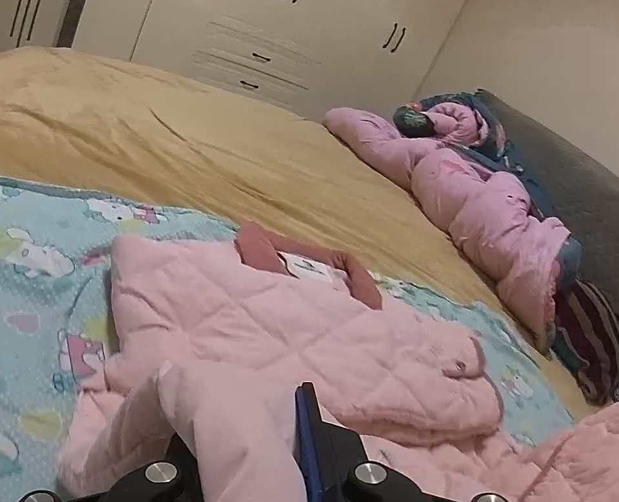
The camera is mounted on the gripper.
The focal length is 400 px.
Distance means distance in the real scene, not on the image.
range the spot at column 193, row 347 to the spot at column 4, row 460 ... 0.181 m.
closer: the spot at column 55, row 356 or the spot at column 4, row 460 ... The spot at column 4, row 460.
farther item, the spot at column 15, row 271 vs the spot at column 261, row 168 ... The spot at column 261, row 168.
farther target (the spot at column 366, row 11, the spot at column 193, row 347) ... The spot at column 366, row 11.
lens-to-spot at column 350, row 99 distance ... 2.766 m.
